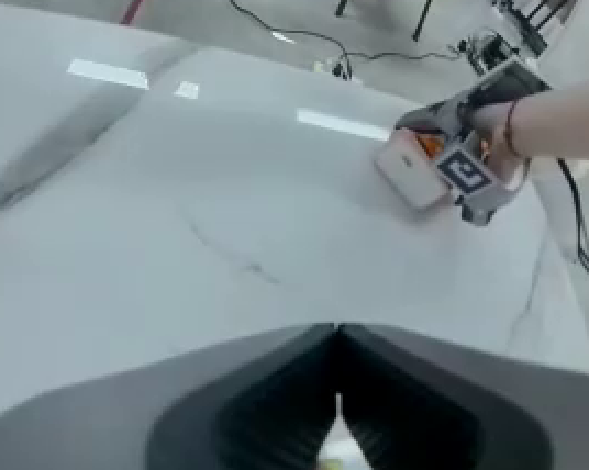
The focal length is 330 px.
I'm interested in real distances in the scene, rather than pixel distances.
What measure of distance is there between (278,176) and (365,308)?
0.161m

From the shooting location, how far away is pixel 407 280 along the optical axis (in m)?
0.356

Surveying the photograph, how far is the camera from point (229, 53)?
379mm

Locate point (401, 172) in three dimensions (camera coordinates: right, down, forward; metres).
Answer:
(0.128, -0.073, 0.380)

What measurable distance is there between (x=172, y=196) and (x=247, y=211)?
0.070m

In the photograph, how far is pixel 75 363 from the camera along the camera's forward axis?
22.5 centimetres

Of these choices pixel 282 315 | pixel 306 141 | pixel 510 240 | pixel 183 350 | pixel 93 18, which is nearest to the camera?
pixel 183 350

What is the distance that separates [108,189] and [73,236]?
5.0 cm

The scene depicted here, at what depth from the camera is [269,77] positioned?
389 millimetres

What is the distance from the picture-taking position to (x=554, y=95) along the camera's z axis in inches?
7.79

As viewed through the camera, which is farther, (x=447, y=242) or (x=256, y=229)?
(x=447, y=242)

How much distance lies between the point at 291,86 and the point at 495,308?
39.3cm

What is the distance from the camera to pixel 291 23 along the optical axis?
1.124 m

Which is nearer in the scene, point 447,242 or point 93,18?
point 447,242

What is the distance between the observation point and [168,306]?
0.265 meters

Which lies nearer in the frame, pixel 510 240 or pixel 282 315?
pixel 282 315

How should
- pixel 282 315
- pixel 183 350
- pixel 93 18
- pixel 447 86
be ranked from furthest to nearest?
pixel 447 86 → pixel 93 18 → pixel 282 315 → pixel 183 350

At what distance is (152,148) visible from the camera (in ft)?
0.992

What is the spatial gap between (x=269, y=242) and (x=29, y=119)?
0.259 metres

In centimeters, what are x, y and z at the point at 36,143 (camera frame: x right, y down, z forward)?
(-23.8, -7.1, 25.9)

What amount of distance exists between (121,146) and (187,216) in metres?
0.094

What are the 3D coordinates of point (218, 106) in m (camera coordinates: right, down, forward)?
(-0.087, -0.140, 0.346)

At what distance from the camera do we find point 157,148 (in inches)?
11.98
